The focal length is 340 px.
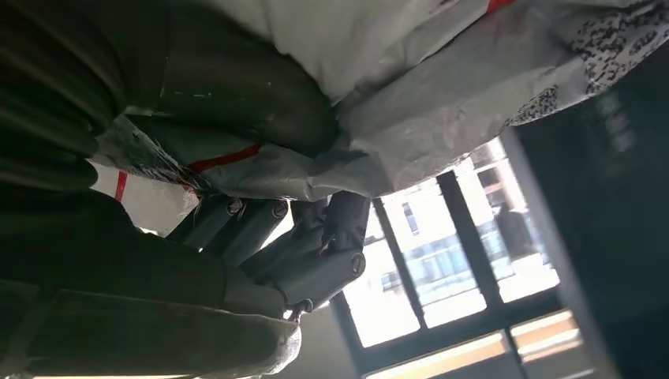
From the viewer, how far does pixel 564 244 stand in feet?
0.852
